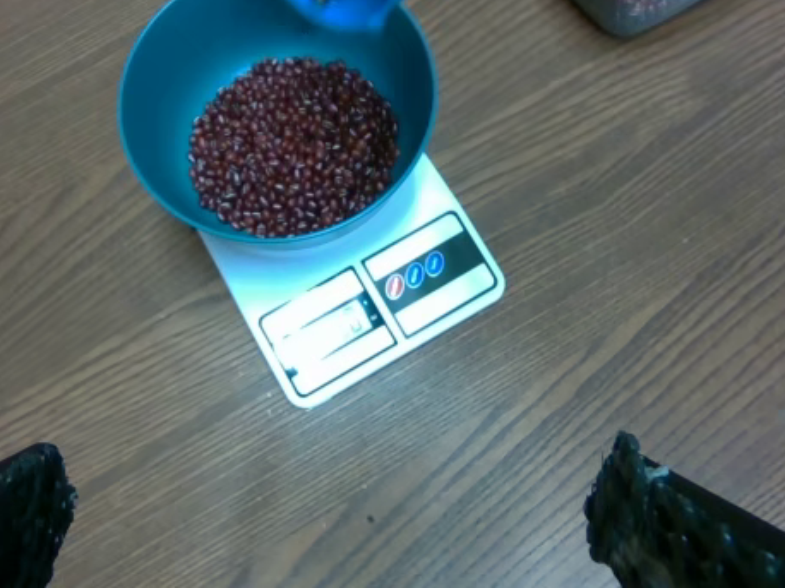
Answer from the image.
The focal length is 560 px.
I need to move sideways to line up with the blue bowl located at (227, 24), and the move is 0.069 meters to the left.
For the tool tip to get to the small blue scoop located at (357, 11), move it 0.008 meters to the right, 0.071 meters up and 0.254 meters forward.
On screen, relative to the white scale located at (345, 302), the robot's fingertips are lower.
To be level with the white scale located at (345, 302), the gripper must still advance 0.231 meters.
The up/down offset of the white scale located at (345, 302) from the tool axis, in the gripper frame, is 0.090 meters down.
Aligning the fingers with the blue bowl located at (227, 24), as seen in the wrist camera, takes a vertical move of 0.064 meters up.
